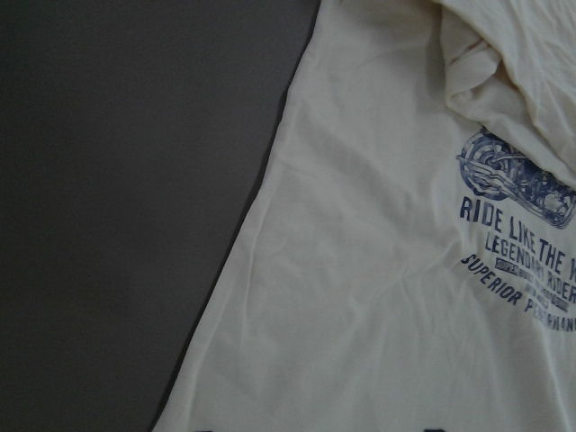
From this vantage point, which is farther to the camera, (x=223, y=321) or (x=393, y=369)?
(x=393, y=369)

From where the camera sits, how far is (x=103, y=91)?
219mm

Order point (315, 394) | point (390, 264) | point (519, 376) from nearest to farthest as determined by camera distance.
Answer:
1. point (315, 394)
2. point (390, 264)
3. point (519, 376)

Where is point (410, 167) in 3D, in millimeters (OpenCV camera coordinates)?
(81, -33, 276)

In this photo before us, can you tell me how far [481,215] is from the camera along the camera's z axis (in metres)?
0.290

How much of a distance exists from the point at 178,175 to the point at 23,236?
0.081 m

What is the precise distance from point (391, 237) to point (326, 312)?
6.5 centimetres

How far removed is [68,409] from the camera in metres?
0.207

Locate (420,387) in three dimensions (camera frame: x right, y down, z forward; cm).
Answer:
(8.6, 11.0, 27.1)

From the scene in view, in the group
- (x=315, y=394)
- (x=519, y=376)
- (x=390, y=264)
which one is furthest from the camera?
(x=519, y=376)

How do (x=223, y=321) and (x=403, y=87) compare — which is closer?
(x=223, y=321)

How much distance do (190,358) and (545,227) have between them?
0.886 feet

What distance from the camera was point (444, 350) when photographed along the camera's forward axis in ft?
0.910

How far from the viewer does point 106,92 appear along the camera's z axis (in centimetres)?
21.9

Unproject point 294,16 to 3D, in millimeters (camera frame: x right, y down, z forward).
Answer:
(4, -124, 256)

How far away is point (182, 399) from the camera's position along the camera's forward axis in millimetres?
224

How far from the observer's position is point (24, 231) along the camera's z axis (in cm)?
20.4

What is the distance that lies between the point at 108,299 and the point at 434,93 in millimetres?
241

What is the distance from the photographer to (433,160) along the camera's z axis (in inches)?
11.08

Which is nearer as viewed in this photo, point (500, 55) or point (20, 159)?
point (20, 159)

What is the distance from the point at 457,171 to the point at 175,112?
190 millimetres

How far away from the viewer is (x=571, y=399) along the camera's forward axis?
0.312 m

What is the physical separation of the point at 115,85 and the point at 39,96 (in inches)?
1.45
